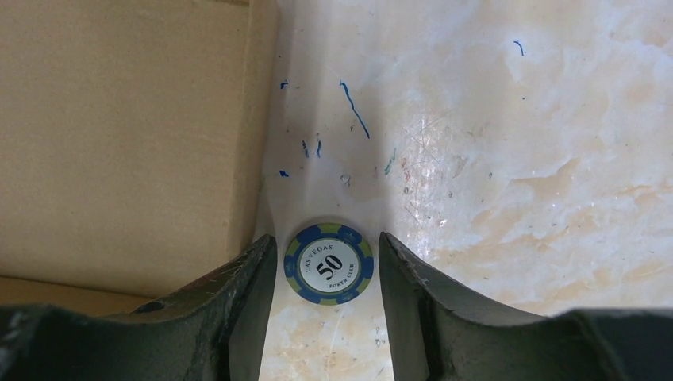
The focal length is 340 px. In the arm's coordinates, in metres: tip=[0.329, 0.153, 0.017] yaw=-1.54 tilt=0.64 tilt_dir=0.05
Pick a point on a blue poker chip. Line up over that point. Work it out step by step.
Blue poker chip: pixel (328, 263)
Where the gripper would land: (327, 240)
Error right in the image ≈ 0.001 m
Error up in the image ≈ -0.011 m
Image right, in the arm's axes = (cos(yaw), sin(yaw)) = (cos(-1.54), sin(-1.54)) = (0.031, -1.000)
Image up, in the arm's axes = (-sin(yaw), cos(yaw)) = (1.000, 0.031)
Move = error right · image right + error up · image up = 0.001 · (0.031, -1.000) + (-0.011) · (1.000, 0.031) = (-0.011, -0.001) m
Target = tip + move = (0.329, 0.153) + (-0.011, -0.001) = (0.318, 0.152) m
Distance to move = √((-0.011)² + (-0.001)²) = 0.011 m
Already lined up (within 0.02 m)? 0.011 < 0.02, so yes
